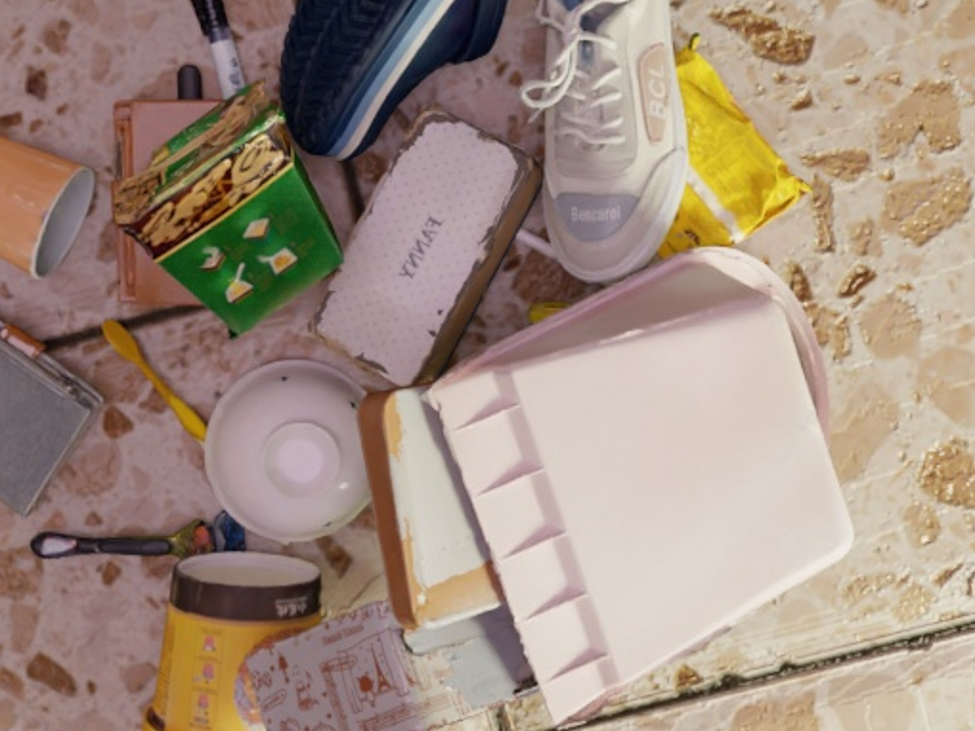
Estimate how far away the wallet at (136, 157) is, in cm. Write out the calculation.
Edges: (169, 99), (169, 309)
Real size across the view ≈ 13.2 cm
Apparent size = 309 − 99 = 210 px
Focal length ≈ 1750 px
Distance = focal length × real size ÷ apparent size = 1750 × 13.2 ÷ 210 = 110.0 cm
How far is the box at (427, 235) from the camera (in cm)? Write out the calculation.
Edges: (489, 133), (362, 366)
Real size across the view ≈ 16.7 cm
Apparent size = √((489 − 362)² + (366 − 133)²) = 265 px
Distance = focal length × real size ÷ apparent size = 1750 × 16.7 ÷ 265 = 110.3 cm
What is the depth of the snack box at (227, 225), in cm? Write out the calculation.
Edges: (177, 132), (291, 300)
Real size across the view ≈ 12.2 cm
Apparent size = √((291 − 177)² + (300 − 132)²) = 203 px
Distance = focal length × real size ÷ apparent size = 1750 × 12.2 ÷ 203 = 105.2 cm
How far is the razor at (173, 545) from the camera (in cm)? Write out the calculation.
Edges: (31, 552), (245, 531)
Real size across the view ≈ 14.1 cm
Apparent size = √((245 − 31)² + (552 − 531)²) = 215 px
Distance = focal length × real size ÷ apparent size = 1750 × 14.1 ÷ 215 = 114.8 cm
